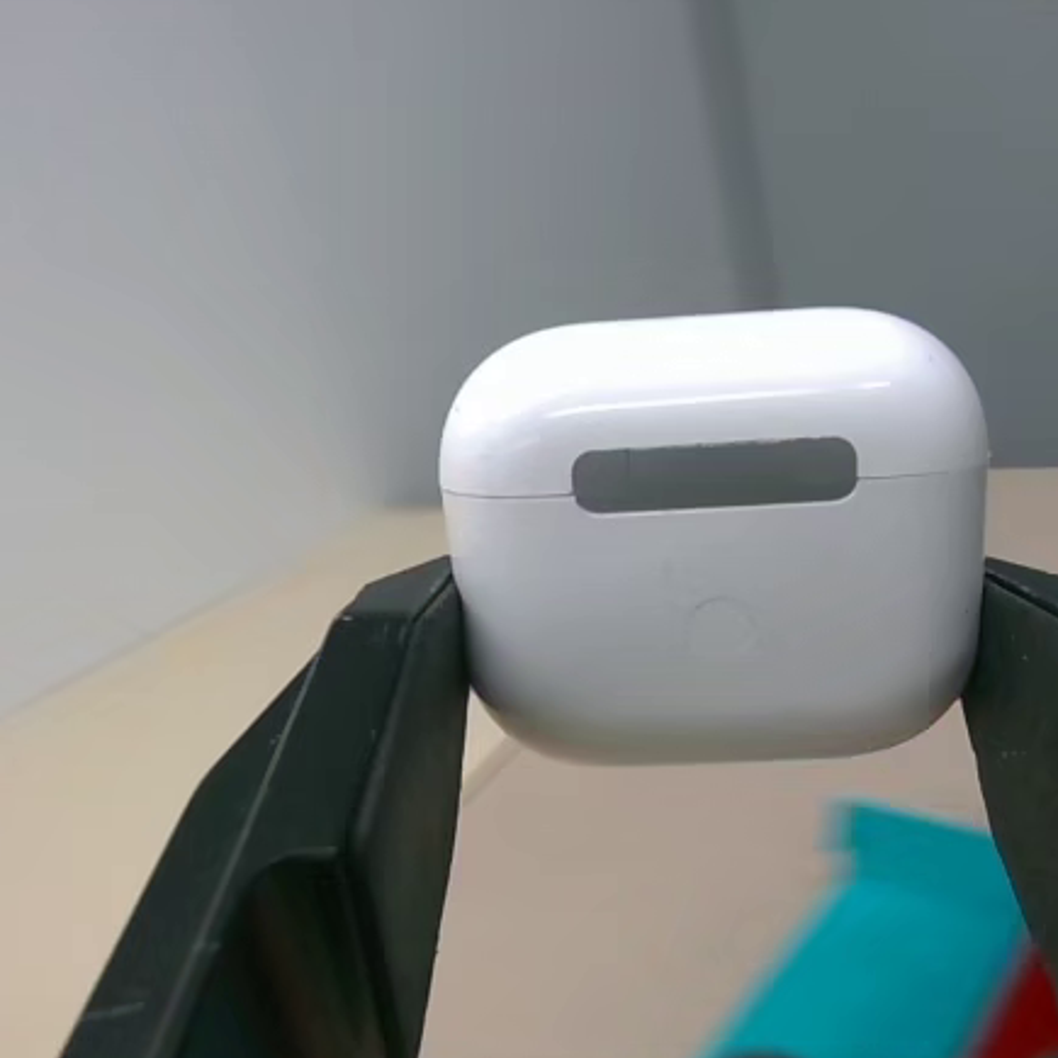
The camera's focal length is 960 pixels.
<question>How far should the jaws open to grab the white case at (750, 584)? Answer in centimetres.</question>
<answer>4.7cm</answer>
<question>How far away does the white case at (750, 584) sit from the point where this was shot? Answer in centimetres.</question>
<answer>8.5cm</answer>
